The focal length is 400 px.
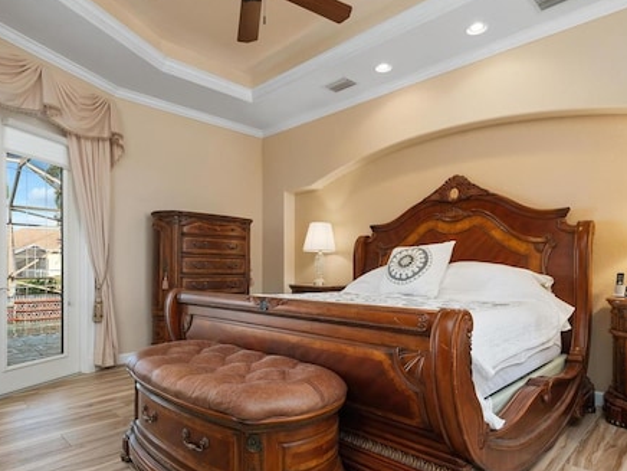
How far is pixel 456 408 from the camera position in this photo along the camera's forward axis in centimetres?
139

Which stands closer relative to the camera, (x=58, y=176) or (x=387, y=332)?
(x=387, y=332)

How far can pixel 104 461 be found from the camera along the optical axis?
207 centimetres

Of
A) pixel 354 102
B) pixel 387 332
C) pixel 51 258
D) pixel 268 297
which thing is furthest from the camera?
pixel 354 102

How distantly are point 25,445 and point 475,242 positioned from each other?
3.58m

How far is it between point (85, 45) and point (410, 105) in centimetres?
295

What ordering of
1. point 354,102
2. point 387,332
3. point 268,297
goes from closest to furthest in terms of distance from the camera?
point 387,332
point 268,297
point 354,102

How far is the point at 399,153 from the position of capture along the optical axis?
440cm

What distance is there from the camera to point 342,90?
4.35 metres

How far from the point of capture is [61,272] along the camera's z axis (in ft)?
12.2

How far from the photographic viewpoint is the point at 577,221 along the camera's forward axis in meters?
3.22

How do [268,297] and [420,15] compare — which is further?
[420,15]

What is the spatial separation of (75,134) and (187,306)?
7.24 ft

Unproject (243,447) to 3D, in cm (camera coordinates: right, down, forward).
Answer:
(-26, 79, 144)

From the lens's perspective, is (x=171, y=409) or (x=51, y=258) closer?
(x=171, y=409)

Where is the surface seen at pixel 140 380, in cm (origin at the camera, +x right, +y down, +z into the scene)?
(-84, 71, 188)

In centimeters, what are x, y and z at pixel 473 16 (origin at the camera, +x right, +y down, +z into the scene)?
(119, -162, 314)

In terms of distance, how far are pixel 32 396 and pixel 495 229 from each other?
13.4 feet

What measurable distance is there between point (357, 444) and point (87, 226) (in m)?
3.26

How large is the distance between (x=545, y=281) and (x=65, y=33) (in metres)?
4.23

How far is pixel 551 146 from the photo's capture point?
341 centimetres

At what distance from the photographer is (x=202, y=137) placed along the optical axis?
4.95m

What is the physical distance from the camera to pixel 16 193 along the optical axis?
3.38 m
